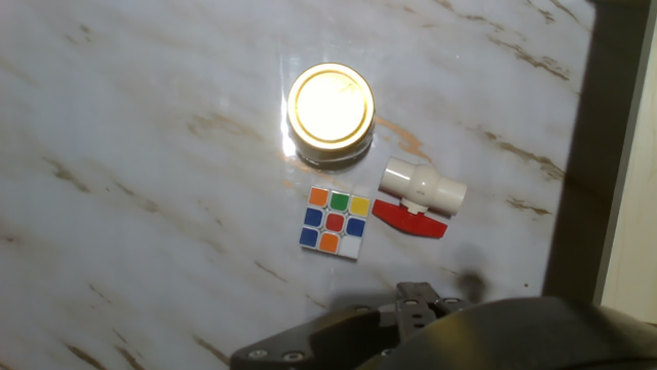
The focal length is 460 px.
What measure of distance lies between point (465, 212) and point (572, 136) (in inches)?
5.12

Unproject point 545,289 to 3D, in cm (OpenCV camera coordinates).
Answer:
(20.7, 10.1, 45.9)

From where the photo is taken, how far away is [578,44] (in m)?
0.465

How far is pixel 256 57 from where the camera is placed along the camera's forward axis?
46.1 cm

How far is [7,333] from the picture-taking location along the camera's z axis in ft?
1.485

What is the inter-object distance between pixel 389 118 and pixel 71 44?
323mm

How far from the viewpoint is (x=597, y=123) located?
46.3cm

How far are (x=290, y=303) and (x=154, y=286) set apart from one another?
0.133 meters

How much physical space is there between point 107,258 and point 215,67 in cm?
21.5

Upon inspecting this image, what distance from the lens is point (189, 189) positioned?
458 millimetres

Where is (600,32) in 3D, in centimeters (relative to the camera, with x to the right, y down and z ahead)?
(26.4, -15.4, 46.5)

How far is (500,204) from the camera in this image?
0.460m

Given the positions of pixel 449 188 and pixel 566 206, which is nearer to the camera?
pixel 449 188

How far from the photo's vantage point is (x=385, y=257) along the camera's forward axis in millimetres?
458

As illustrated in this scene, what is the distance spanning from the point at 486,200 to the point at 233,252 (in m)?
0.254

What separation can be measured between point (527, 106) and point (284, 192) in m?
0.255

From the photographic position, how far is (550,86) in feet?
1.521

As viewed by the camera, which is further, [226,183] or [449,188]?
[226,183]

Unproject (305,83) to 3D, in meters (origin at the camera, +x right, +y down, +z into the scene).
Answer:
(-0.024, -0.082, 0.371)

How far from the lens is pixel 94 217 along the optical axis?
1.497 feet
